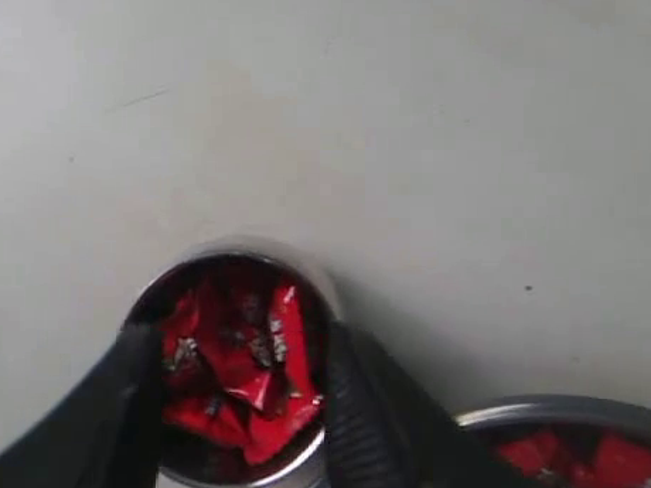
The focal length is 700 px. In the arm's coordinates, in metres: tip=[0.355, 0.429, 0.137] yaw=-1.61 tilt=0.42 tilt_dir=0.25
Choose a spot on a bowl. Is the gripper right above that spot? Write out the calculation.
Bowl: at (197, 464)
Where the gripper would land: (278, 309)
Offset right in the picture ≈ -0.021 m
Offset up in the picture ≈ -0.042 m
Picture right, in the arm's axes = (cos(yaw), sin(yaw)) = (cos(-1.61), sin(-1.61)) = (-0.039, -0.999)
Picture up, in the arm's axes = (-sin(yaw), cos(yaw)) = (0.999, -0.039)
Move = offset right × picture right + offset up × picture up = -0.021 × (-0.039, -0.999) + (-0.042) × (0.999, -0.039) = (-0.041, 0.023) m
Target = tip + move = (0.355, 0.429) + (-0.041, 0.023) = (0.314, 0.452) m
Length of the move = √((-0.041)² + 0.023²) = 0.047 m
Lined up (within 0.02 m)? 0.047 ≥ 0.02, so no
